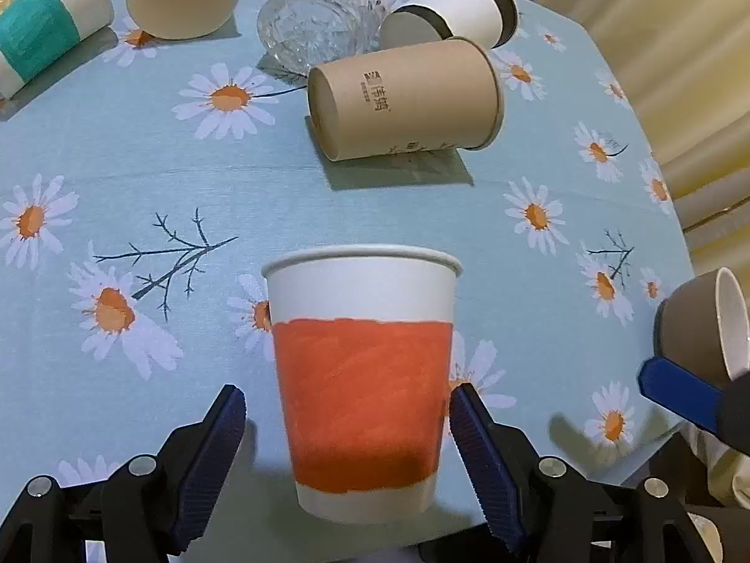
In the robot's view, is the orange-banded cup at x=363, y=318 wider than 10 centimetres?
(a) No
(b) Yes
(a) No

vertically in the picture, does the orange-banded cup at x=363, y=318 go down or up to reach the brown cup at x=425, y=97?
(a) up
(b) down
(a) up

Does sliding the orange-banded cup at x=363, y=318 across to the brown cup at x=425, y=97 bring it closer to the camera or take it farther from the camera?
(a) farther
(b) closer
(a) farther

